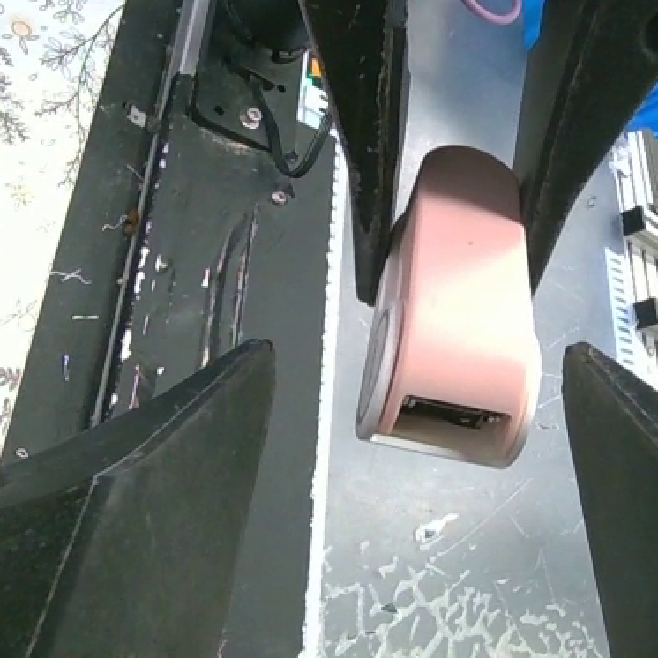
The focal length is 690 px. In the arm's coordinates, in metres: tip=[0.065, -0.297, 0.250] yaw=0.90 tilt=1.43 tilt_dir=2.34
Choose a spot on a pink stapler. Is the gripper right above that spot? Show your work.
Pink stapler: at (452, 371)
Going straight down, the gripper lands at: (414, 346)
Gap right in the image ≈ -0.018 m (measured in the arm's xy plane; from this camera angle, the point appears right of the landing spot)
Gap up in the image ≈ -0.018 m
Image right, in the arm's axes = (cos(yaw), sin(yaw)) = (cos(0.90), sin(0.90)) = (0.622, 0.783)
Image up, in the arm's axes = (-sin(yaw), cos(yaw)) = (-0.783, 0.622)
Move = gap right × image right + gap up × image up = -0.018 × (0.622, 0.783) + (-0.018) × (-0.783, 0.622) = (0.003, -0.025) m
Goal = tip + move = (0.065, -0.297) + (0.003, -0.025) = (0.068, -0.322) m
Length of the move = √(0.003² + (-0.025)²) = 0.025 m
Lined up (within 0.02 m)? 0.025 ≥ 0.02, so no
